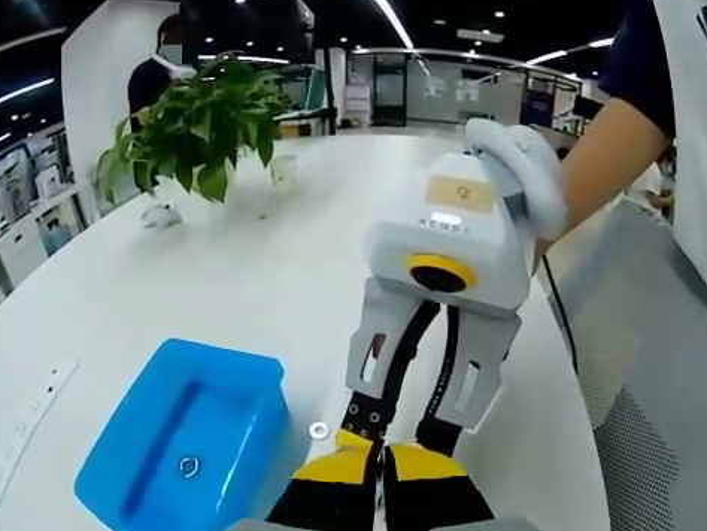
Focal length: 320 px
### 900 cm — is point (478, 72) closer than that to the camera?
Yes.

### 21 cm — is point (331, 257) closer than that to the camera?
No.

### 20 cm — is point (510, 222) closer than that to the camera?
Yes.

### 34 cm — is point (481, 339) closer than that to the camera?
Yes.

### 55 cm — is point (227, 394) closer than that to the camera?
Yes.

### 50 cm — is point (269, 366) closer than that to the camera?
Yes.

